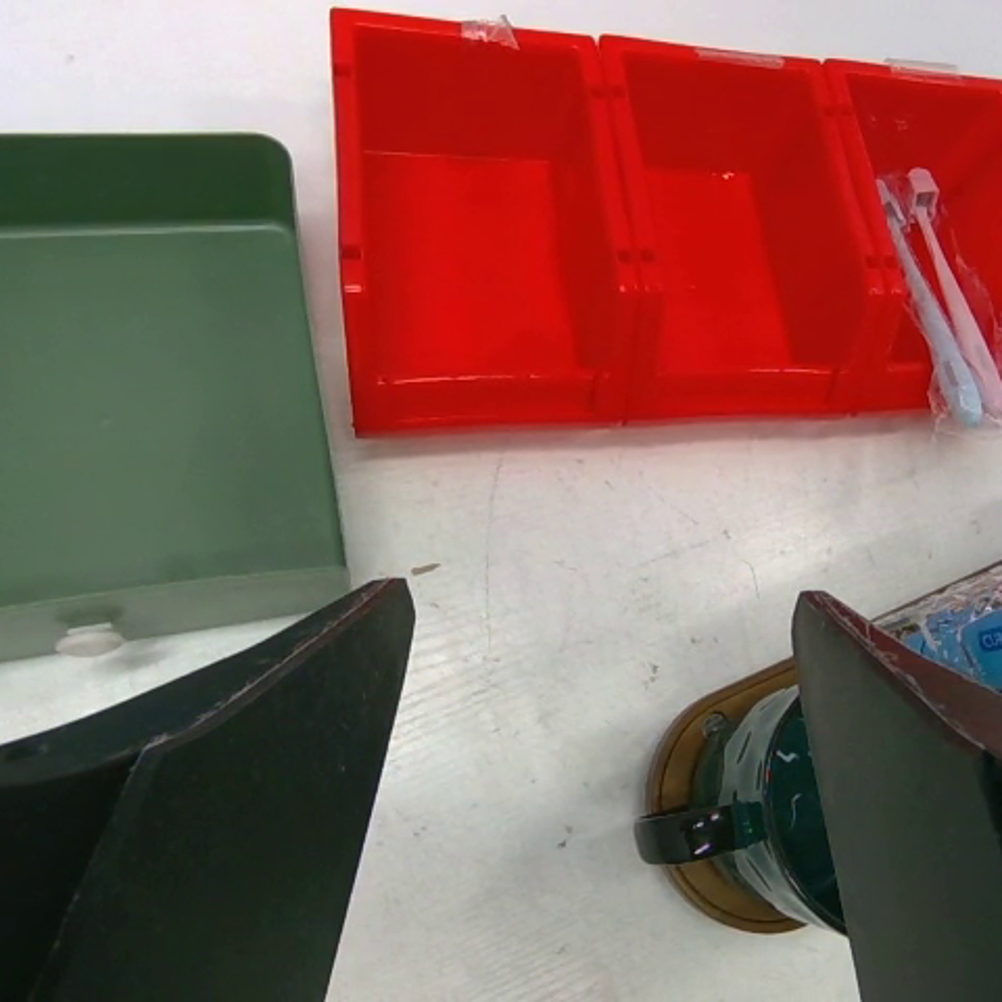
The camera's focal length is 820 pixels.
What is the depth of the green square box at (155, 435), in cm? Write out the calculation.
Real size ≈ 20.4 cm
Opposite edges: (155, 136), (155, 633)
Apparent size = 633 - 136 = 497 px
Depth = focal length · real size / apparent size = 820 · 20.4 / 497 = 33.7 cm
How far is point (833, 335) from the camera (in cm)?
41.0
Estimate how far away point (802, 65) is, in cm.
41.0
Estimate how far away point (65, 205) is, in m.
0.36
